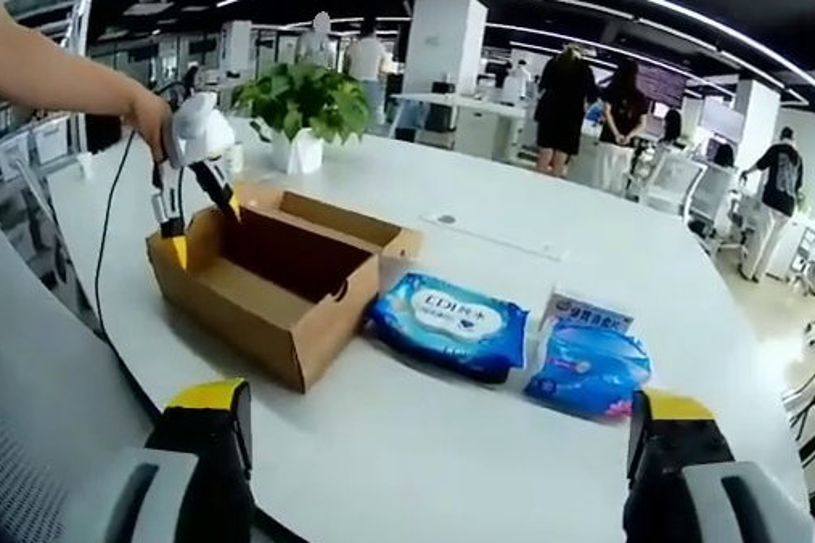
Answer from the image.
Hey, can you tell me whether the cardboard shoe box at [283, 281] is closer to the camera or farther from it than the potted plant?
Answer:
Closer.
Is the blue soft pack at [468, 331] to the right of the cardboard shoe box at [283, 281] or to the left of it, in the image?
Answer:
Right.
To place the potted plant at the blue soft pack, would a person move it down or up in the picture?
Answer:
Down.
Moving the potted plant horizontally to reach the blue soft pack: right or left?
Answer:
Right.
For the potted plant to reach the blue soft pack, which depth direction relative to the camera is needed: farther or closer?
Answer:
Closer.
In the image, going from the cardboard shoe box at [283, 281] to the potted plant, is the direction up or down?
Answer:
Up.
